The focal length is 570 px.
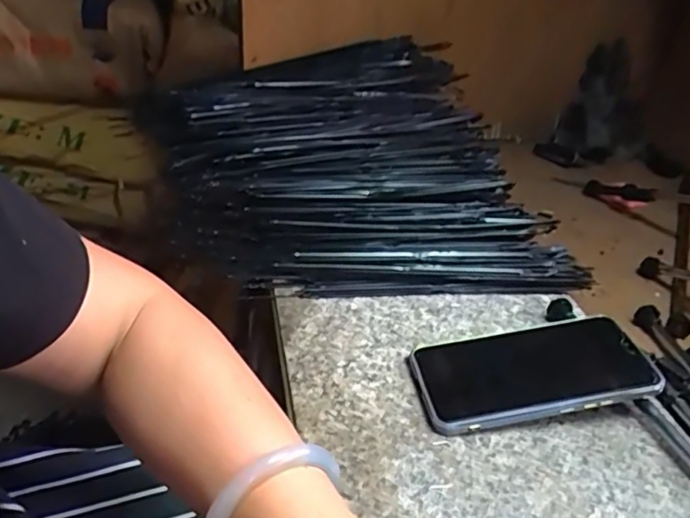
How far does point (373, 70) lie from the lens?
0.69m

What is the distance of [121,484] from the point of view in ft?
1.46

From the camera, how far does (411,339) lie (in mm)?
443

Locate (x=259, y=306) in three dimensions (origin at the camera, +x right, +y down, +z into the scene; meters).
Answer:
(-0.071, 0.040, 0.475)

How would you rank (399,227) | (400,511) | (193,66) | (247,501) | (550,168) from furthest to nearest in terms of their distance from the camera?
(193,66)
(550,168)
(399,227)
(400,511)
(247,501)

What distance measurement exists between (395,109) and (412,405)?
0.39 metres

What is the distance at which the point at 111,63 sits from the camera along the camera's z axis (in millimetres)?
1057

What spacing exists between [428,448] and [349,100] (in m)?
0.43

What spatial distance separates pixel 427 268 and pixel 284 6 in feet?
1.26

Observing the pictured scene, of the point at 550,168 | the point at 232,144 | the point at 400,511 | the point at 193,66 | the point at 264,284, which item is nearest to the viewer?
the point at 400,511

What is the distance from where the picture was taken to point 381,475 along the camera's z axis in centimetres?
34.0

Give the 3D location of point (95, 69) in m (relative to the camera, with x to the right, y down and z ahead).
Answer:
(-0.463, -0.352, 1.061)

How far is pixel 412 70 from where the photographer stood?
0.69 meters

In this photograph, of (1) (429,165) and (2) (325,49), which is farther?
(2) (325,49)

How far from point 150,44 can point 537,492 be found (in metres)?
1.00

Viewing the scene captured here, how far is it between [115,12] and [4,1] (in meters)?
0.20

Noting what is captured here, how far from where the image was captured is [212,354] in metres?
0.30

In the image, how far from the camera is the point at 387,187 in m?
0.58

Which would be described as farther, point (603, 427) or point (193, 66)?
point (193, 66)

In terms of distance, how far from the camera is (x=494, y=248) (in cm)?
52.5

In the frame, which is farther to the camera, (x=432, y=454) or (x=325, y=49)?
(x=325, y=49)

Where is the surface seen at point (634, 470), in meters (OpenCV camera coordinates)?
(0.182, 0.133, 0.360)

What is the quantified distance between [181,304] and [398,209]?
10.80 inches
